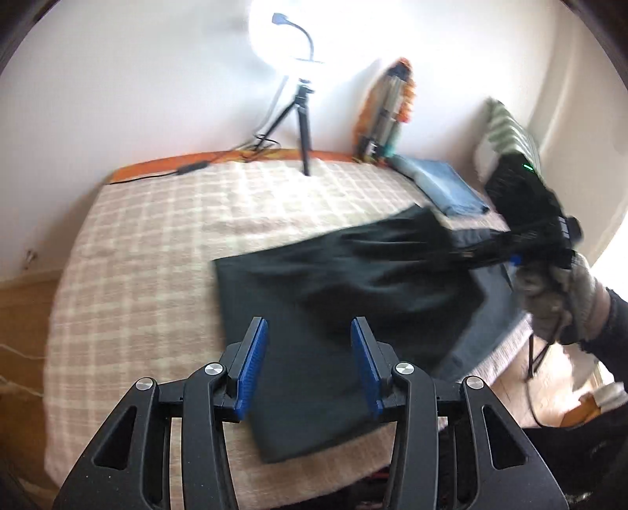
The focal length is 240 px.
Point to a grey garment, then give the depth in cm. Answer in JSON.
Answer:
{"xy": [495, 310], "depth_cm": 31.2}

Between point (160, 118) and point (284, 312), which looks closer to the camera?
point (284, 312)

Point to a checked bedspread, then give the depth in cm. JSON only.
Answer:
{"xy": [165, 235], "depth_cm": 30.4}

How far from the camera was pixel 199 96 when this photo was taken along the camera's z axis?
40.9 centimetres

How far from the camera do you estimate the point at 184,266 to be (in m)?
0.27

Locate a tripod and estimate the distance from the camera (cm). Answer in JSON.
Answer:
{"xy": [302, 117], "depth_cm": 45.5}

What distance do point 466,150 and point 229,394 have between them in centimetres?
113.7

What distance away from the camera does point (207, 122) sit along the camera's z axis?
0.46 m

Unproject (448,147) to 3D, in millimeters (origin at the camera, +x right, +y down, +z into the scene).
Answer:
(547, -434, 758)

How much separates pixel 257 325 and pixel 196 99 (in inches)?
21.38

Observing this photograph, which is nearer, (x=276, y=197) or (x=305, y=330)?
(x=305, y=330)

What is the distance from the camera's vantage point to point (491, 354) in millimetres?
257

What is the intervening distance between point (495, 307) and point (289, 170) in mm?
485

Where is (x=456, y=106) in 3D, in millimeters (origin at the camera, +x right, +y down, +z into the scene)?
(532, -547, 616)

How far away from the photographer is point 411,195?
0.54 m

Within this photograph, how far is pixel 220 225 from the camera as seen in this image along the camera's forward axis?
13.18 inches

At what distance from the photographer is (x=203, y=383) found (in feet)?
0.22

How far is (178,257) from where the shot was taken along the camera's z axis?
0.928 feet

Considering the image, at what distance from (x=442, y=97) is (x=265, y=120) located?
1.949 ft

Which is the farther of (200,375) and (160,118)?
(160,118)
